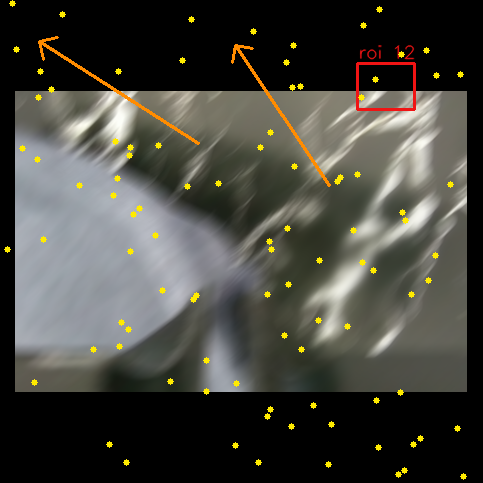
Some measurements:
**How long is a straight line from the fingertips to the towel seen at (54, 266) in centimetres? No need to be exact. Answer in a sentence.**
The towel seen at (54, 266) sits 17 centimeters from the gripper's fingertips.

